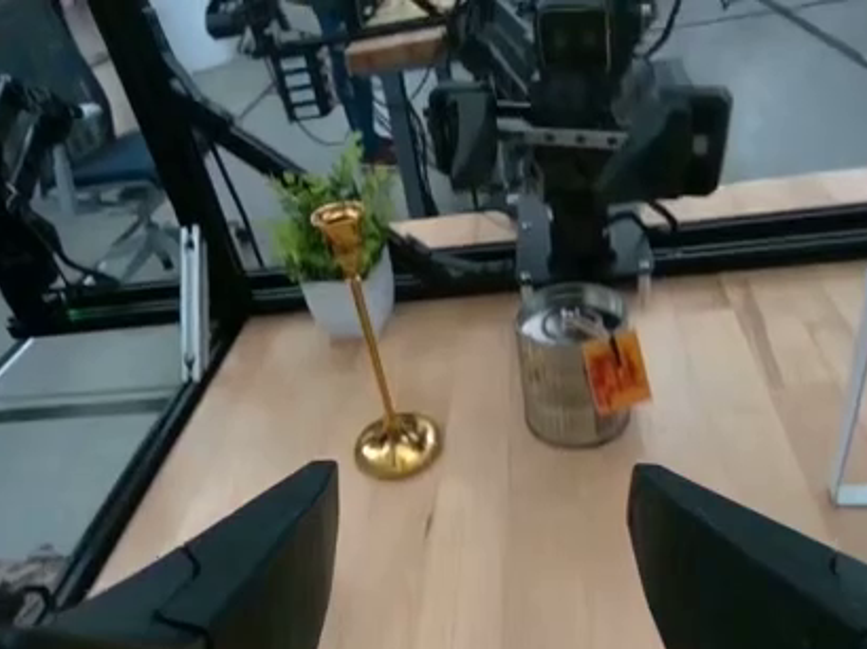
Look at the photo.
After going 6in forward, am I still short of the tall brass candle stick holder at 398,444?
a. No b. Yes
b
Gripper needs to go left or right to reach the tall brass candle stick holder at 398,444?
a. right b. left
b
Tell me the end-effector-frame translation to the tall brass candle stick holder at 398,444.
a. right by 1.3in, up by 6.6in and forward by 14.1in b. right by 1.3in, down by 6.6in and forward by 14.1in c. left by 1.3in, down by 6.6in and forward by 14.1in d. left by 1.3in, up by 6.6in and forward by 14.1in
c
